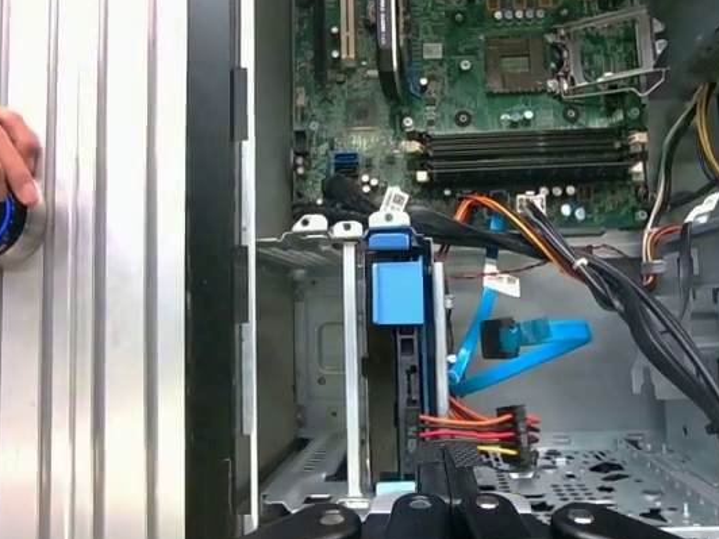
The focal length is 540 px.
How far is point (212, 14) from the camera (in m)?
0.224
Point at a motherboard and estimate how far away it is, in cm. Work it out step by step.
Pixel: (480, 62)
Edge pixels: (295, 82), (658, 82)
Span in the image = 658 - 295 = 363 px
Physical span ~ 24.8 cm
Distance = focal length * physical span / span in the image = 540 * 24.8 / 363 = 36.9 cm
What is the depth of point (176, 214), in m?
0.399
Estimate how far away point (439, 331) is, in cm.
23.5
